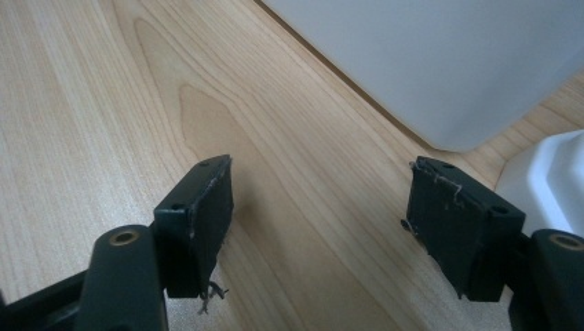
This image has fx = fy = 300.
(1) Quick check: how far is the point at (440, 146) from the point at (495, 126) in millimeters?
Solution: ~19 mm
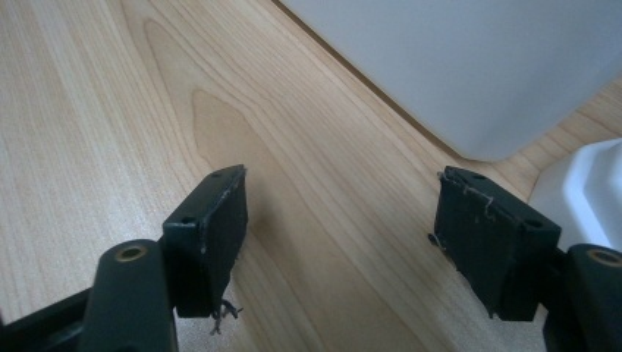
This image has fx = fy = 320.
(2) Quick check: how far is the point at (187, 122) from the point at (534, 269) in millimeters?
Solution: ~121 mm
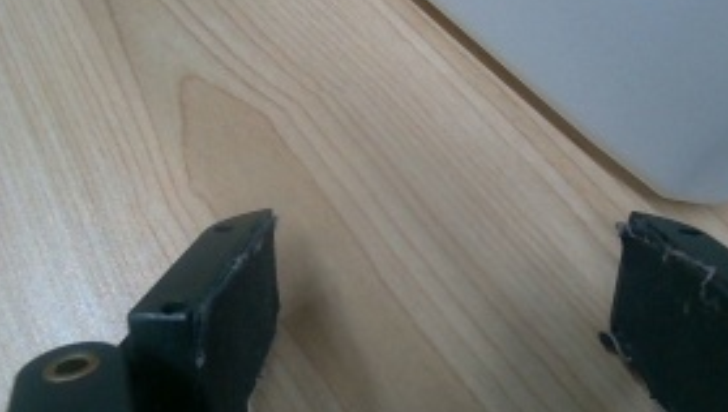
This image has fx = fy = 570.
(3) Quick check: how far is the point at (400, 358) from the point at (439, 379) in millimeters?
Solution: ~8 mm
